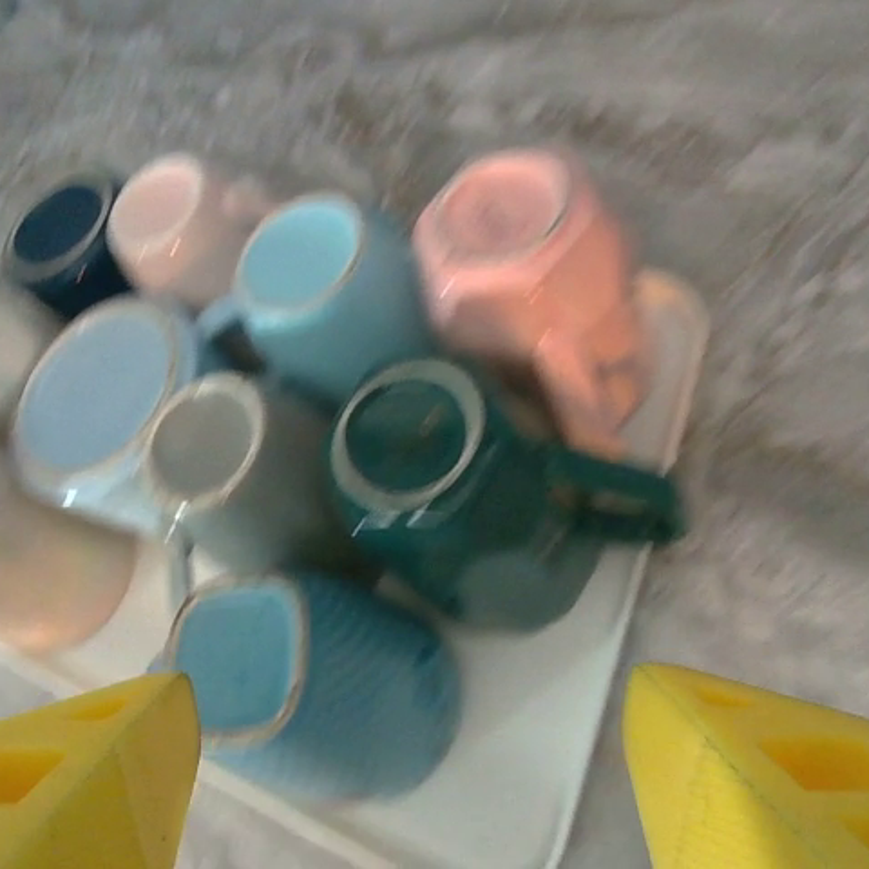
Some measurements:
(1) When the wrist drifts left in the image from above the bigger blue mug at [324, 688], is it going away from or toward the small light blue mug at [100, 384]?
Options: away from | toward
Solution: toward
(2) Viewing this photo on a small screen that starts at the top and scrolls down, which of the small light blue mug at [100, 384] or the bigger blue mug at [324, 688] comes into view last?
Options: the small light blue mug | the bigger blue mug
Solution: the bigger blue mug
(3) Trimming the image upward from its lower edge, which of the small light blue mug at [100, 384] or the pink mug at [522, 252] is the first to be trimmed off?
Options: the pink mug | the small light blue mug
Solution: the small light blue mug
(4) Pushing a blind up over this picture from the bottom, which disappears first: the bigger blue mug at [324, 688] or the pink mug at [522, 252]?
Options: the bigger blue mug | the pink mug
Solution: the bigger blue mug
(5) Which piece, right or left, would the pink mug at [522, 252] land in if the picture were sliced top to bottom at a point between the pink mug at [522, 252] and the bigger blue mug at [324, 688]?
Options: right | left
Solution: right
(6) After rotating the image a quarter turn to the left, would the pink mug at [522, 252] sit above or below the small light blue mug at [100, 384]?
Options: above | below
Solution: above
